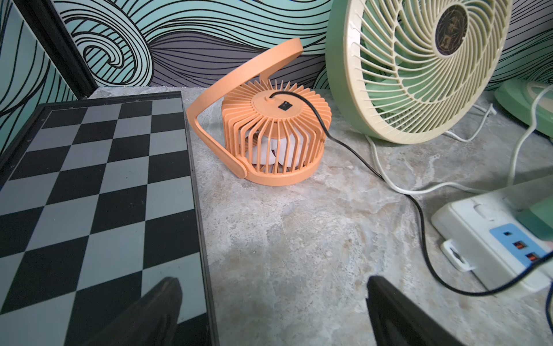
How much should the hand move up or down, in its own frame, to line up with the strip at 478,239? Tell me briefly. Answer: The gripper should go 33 mm down.
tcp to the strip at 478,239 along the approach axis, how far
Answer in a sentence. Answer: Along where the gripper points, the separation between its tips and the strip at 478,239 is 63 mm.
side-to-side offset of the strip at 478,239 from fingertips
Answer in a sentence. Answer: With respect to the gripper tips, the lateral displacement of the strip at 478,239 is 177 mm to the right.
